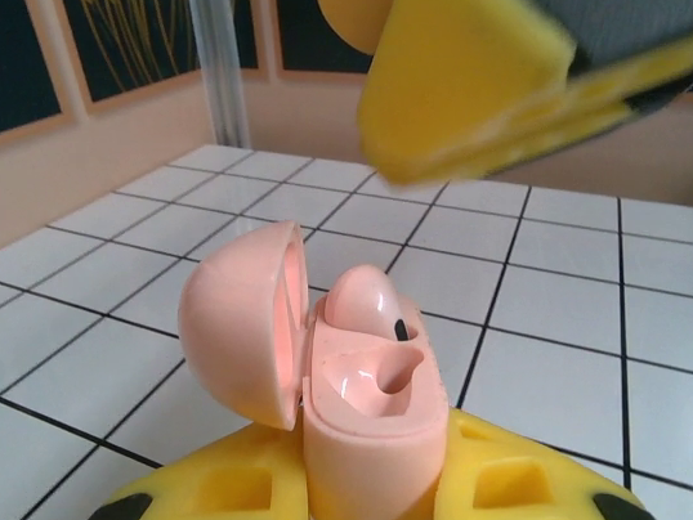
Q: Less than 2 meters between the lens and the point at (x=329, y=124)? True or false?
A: true
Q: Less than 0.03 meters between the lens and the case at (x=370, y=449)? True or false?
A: false
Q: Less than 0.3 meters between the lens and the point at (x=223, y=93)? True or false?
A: false
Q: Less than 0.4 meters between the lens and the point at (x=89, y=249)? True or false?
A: false
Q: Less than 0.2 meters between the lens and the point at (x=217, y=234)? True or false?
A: false
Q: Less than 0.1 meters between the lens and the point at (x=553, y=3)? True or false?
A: true
